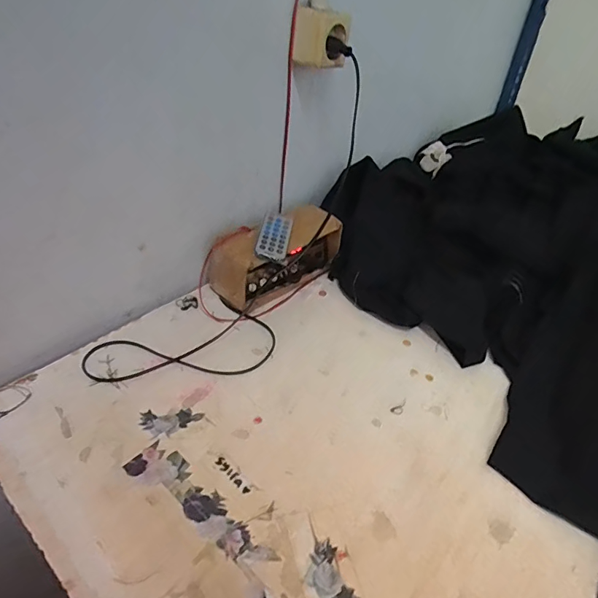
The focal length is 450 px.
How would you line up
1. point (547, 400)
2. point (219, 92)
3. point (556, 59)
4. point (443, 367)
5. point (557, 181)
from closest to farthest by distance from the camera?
1. point (219, 92)
2. point (547, 400)
3. point (443, 367)
4. point (557, 181)
5. point (556, 59)

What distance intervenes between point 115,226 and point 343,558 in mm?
381

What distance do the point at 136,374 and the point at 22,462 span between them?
0.131m

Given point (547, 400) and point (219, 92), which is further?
point (547, 400)

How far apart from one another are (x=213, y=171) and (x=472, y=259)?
0.357m

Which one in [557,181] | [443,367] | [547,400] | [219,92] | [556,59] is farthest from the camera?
[556,59]

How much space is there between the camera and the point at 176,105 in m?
0.377

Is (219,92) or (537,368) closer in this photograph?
(219,92)

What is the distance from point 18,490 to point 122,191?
0.284 metres

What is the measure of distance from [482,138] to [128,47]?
29.16 inches

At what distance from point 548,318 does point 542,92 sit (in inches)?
29.74

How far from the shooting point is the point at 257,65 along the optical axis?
47.3 centimetres

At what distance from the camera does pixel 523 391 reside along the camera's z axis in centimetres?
50.2

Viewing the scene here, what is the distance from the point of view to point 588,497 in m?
0.409

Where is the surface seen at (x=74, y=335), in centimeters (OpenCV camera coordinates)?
(-25.9, 4.2, 52.0)

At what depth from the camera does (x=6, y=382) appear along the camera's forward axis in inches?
18.71

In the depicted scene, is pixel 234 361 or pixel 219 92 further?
pixel 234 361

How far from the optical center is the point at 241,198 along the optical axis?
0.585 metres

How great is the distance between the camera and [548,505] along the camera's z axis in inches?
16.42

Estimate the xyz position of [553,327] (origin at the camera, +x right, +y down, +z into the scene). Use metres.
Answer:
(0.300, 0.033, 0.530)

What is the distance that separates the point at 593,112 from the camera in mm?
1061

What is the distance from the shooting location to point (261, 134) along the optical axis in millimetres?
540

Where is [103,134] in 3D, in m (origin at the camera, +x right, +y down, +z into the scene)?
(-0.143, -0.120, 0.329)
